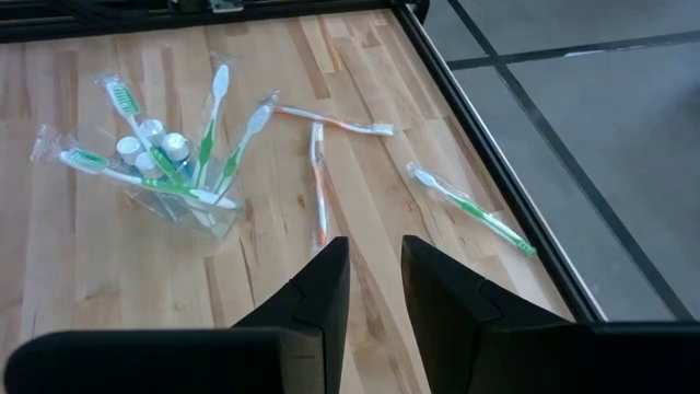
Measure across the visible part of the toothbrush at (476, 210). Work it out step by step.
Real size ~ 19.9 cm
Edge pixels: (408, 165), (535, 250)
Size in the image = sqrt((535 - 408)**2 + (250 - 165)**2) = 153 px
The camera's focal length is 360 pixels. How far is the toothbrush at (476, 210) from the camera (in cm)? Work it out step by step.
Depth = focal length * real size / size in the image = 360 * 19.9 / 153 = 46.8 cm
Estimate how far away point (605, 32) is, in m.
2.268
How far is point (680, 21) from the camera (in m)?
2.434
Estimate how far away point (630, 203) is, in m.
1.621
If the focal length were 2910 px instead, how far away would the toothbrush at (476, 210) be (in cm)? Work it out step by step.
Depth = focal length * real size / size in the image = 2910 * 19.9 / 153 = 378.5 cm
